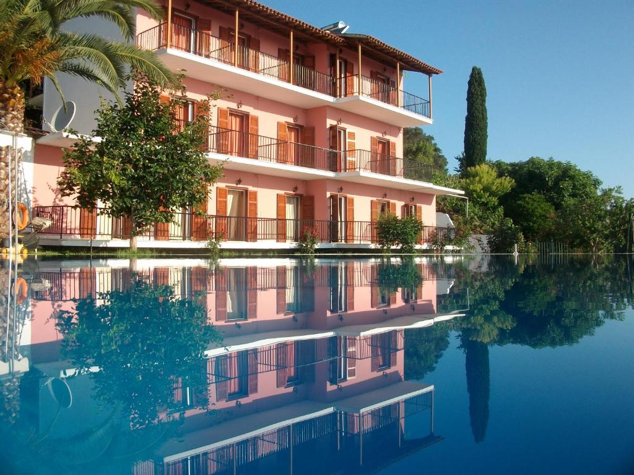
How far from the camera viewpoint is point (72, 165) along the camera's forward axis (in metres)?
14.6

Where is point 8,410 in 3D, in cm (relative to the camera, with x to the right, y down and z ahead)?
(-113, 64, 216)

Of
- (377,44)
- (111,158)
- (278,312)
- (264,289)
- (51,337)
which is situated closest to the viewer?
(51,337)

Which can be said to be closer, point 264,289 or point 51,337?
point 51,337

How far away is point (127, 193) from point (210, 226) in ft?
22.8

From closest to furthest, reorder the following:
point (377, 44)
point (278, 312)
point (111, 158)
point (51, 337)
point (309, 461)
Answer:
point (309, 461), point (51, 337), point (278, 312), point (111, 158), point (377, 44)

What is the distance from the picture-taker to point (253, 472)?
1.62 metres

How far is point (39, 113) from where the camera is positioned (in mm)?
25734

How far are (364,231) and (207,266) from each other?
1482 centimetres

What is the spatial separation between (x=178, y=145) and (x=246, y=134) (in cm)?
870

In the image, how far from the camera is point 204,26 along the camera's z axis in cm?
2138

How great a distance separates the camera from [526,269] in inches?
541

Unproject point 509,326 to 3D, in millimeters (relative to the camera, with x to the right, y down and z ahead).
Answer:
(1344, 619, 4117)

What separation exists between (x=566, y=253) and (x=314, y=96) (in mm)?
17351

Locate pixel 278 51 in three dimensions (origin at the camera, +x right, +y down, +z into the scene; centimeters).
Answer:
(-157, -769, 2436)

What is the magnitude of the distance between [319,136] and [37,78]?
12.6m

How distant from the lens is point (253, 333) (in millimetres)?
3910

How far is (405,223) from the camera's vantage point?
25.1 meters

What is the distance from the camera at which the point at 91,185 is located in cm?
1369

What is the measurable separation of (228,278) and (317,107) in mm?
17305

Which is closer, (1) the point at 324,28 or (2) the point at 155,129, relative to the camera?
(2) the point at 155,129

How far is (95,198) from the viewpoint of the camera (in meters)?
14.1

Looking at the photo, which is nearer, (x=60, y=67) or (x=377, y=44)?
(x=60, y=67)
